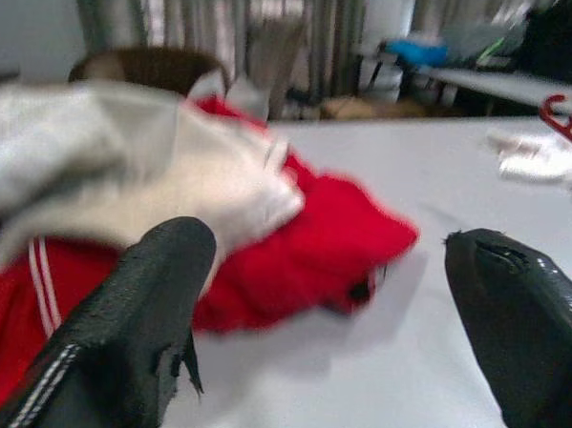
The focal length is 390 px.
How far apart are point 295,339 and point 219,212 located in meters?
0.095

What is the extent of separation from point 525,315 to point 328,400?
168 millimetres

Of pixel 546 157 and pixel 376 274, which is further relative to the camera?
pixel 546 157

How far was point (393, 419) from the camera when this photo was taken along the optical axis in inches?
7.95

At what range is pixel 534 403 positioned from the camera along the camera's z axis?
0.219ft

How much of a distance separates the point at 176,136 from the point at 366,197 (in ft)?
0.542

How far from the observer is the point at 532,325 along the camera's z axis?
66 millimetres

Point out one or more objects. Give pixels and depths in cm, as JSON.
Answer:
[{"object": "red garment", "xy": [312, 251], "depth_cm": 24.9}]

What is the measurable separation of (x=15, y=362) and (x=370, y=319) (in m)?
0.205

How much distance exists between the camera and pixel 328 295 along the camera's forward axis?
25.3 cm

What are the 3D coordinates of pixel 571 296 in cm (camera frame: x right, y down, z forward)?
(4.8, 1.4, 6.3)

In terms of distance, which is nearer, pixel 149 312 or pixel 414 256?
pixel 149 312

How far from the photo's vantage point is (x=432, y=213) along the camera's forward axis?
1.330ft

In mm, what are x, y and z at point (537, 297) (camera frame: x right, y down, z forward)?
(44, 15, 66)

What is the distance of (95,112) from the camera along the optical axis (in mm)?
268

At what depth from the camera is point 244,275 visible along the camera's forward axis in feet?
0.778

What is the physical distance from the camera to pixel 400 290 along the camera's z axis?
29.2cm

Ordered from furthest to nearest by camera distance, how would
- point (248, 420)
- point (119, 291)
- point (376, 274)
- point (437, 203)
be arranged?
point (437, 203), point (376, 274), point (248, 420), point (119, 291)
